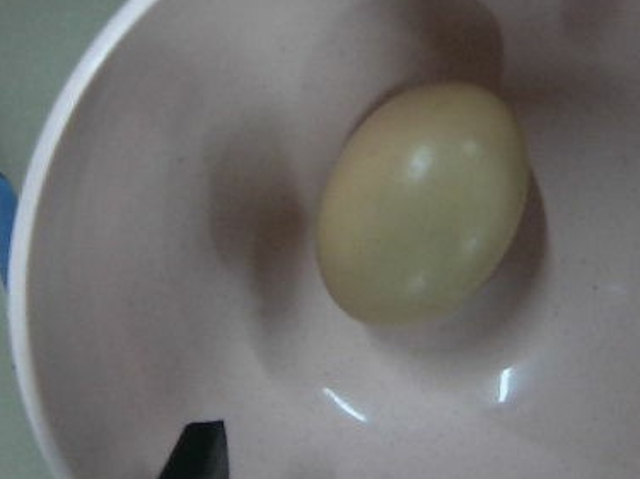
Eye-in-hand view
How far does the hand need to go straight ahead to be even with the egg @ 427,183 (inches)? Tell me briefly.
Along the tool axis, the egg @ 427,183 sits beyond the tool tip by 0.5 in.
